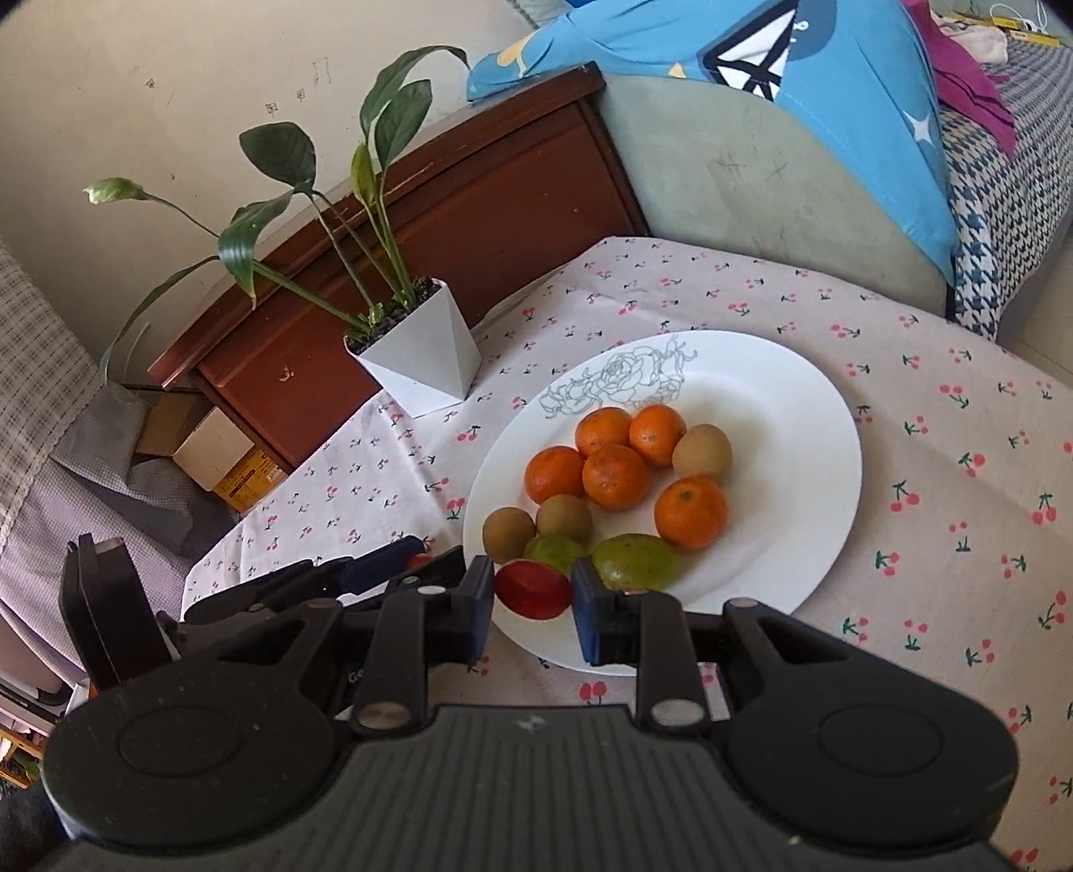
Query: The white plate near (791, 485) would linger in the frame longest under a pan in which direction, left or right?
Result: Right
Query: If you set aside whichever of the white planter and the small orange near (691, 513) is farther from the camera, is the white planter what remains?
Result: No
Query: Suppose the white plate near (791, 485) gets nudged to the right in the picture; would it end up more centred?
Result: No
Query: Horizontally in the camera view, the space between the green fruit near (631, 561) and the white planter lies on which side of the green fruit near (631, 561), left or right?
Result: Left
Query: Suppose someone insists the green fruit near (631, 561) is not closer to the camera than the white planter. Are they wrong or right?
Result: Wrong
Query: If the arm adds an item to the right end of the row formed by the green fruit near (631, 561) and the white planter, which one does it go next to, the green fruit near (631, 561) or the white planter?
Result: The green fruit
